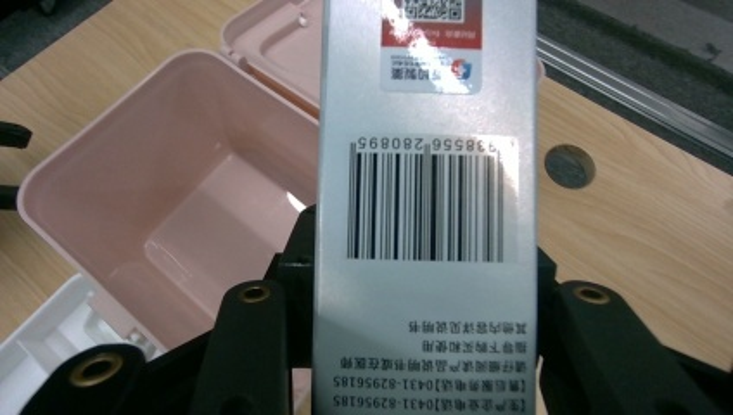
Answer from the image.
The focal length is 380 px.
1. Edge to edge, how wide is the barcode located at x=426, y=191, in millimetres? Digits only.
28
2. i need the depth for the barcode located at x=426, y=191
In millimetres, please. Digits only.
69
